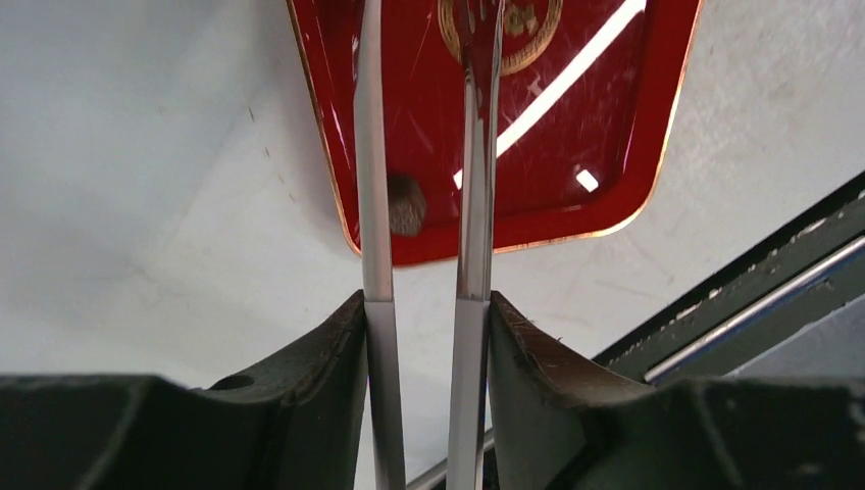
Input: Would the red tray seen at (x=596, y=51) appear on the left or right if this photo were shown mirrored?
Output: left
Input: To push the gold emblem seen at (x=529, y=31) toward the gripper, which side of it should your hand go on, left or right, as seen from the camera?
Output: right
